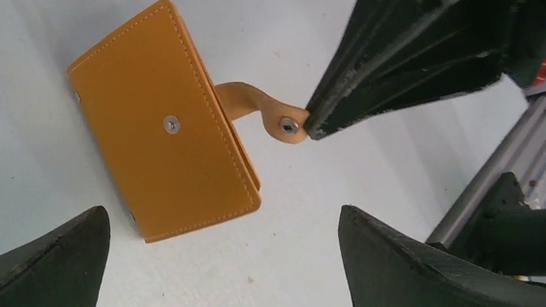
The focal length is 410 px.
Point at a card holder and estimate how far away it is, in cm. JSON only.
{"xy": [160, 114], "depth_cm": 19.4}
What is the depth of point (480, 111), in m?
0.474
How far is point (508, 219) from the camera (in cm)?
39.1
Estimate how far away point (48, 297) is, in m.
0.098
